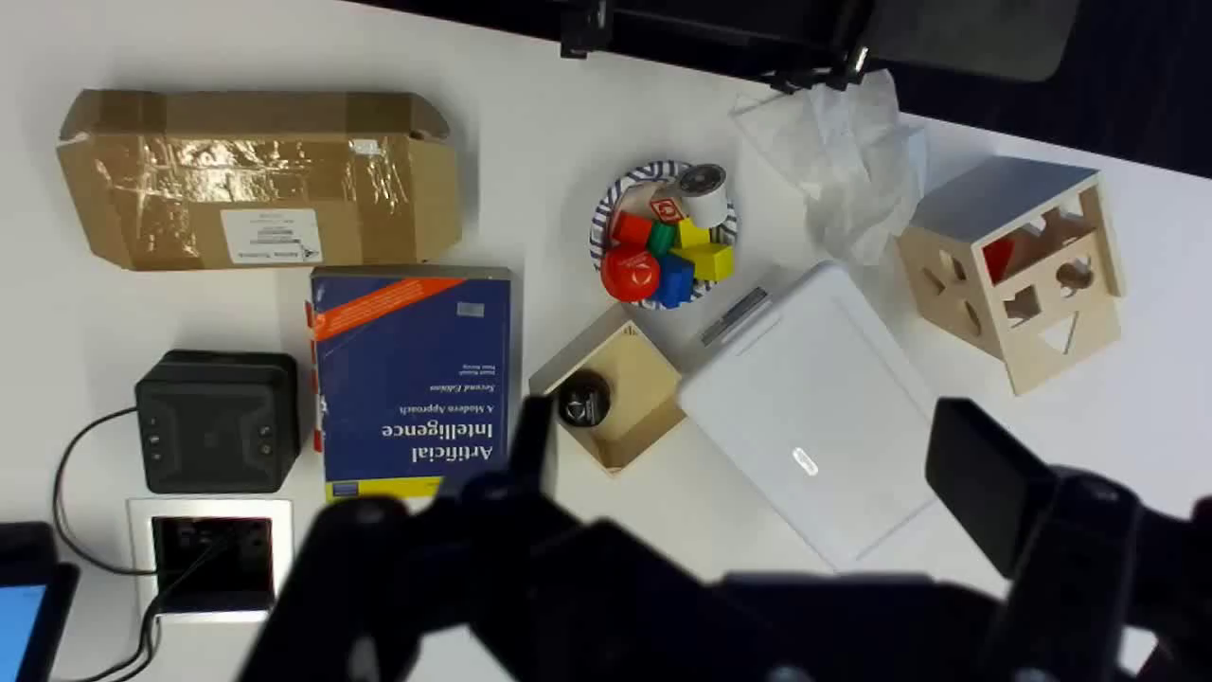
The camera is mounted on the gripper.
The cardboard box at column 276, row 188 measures 6 inches across.
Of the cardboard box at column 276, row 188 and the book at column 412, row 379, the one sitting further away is the book.
